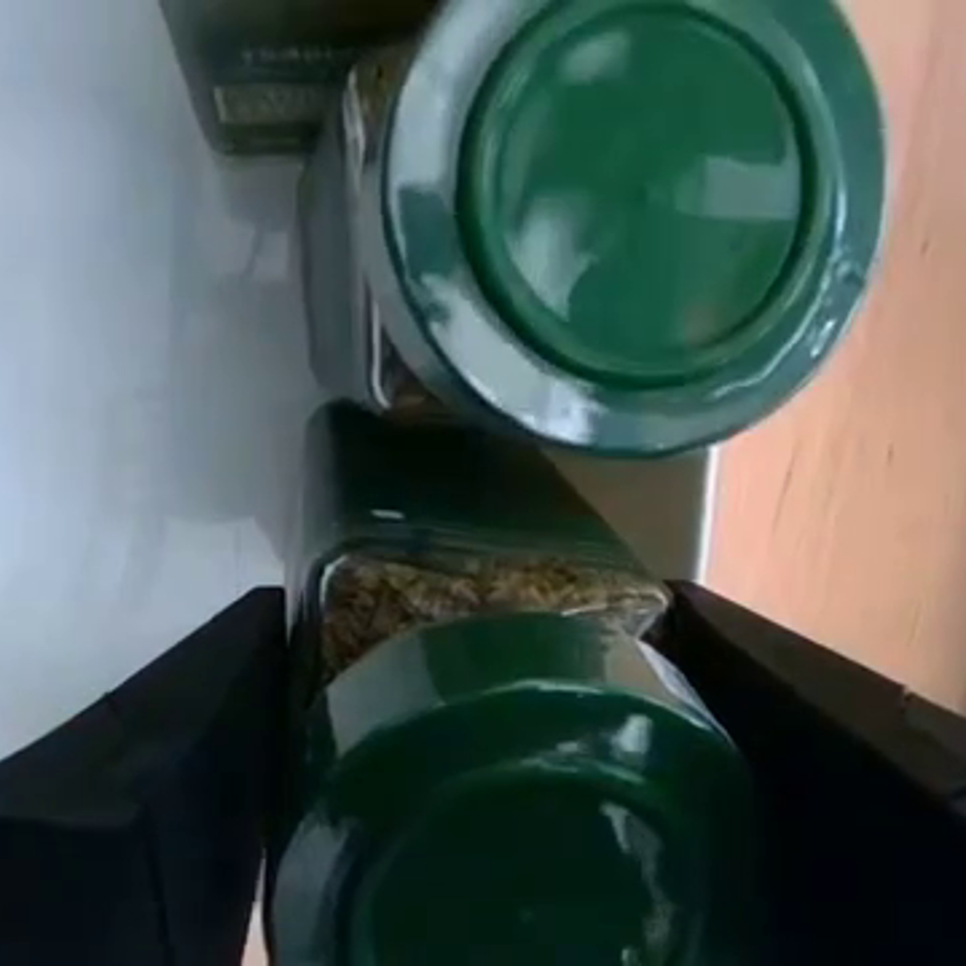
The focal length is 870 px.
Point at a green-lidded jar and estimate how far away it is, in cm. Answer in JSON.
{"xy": [519, 806], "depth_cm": 6.8}
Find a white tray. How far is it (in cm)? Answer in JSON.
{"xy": [4, 393], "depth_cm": 17.3}
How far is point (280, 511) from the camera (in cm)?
18.2
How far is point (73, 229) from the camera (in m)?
0.169
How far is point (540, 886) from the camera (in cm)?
6.9
